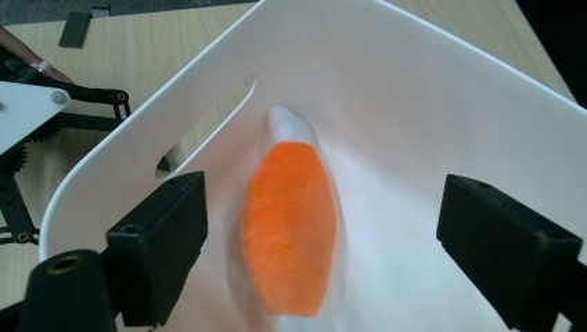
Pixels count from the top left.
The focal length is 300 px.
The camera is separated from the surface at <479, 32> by 348 millimetres.
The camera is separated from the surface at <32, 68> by 164 millimetres.
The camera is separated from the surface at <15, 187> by 195 millimetres.
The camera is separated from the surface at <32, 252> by 234 millimetres.
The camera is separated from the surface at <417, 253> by 254 millimetres.
